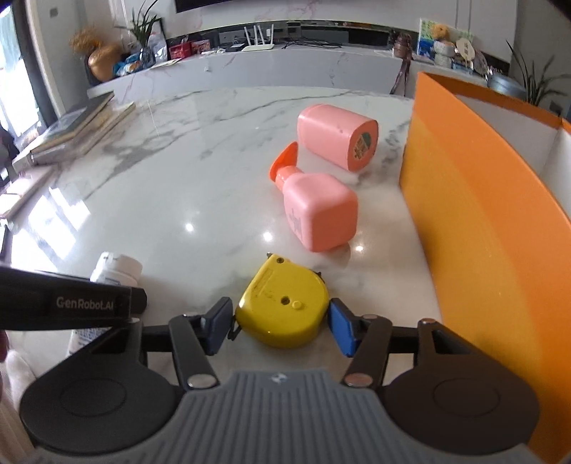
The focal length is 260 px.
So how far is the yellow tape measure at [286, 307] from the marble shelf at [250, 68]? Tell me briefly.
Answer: Looks like 1766mm.
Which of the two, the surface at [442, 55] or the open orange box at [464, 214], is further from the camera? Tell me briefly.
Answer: Looks like the surface at [442, 55].
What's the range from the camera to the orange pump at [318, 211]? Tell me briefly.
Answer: That's 174mm.
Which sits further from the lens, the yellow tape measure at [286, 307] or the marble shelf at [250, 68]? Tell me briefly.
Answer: The marble shelf is deeper.
